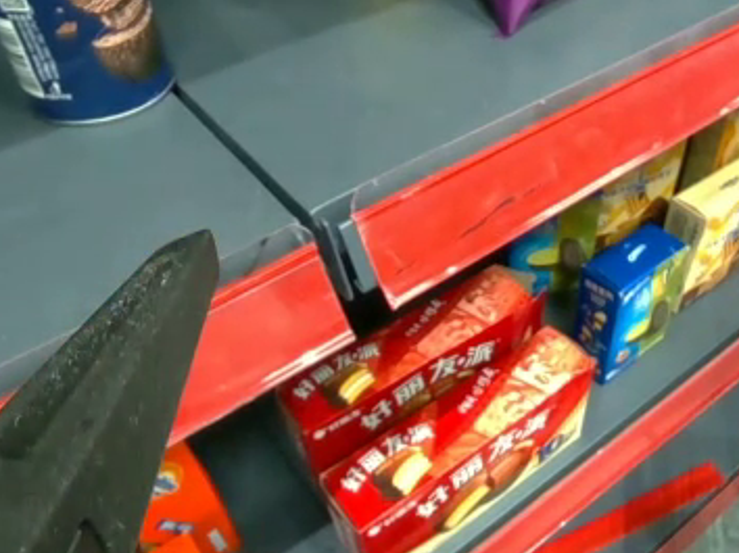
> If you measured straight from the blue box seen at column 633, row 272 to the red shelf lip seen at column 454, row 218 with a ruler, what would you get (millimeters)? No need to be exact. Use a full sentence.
The straight-line distance between the blue box seen at column 633, row 272 and the red shelf lip seen at column 454, row 218 is 378 mm.
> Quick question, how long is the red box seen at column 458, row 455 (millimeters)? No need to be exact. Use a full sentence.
The span of the red box seen at column 458, row 455 along its longest direction is 243 mm.
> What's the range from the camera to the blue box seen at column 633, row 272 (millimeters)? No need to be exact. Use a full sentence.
Relative to the camera, the blue box seen at column 633, row 272 sits at a depth of 613 mm.
